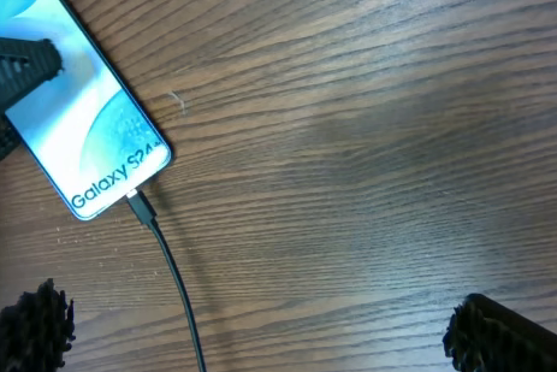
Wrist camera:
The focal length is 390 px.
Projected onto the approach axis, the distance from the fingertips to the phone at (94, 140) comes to 178mm.
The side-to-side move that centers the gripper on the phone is 122mm to the left.
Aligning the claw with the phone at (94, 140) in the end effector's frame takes 122mm to the left and 21mm down.
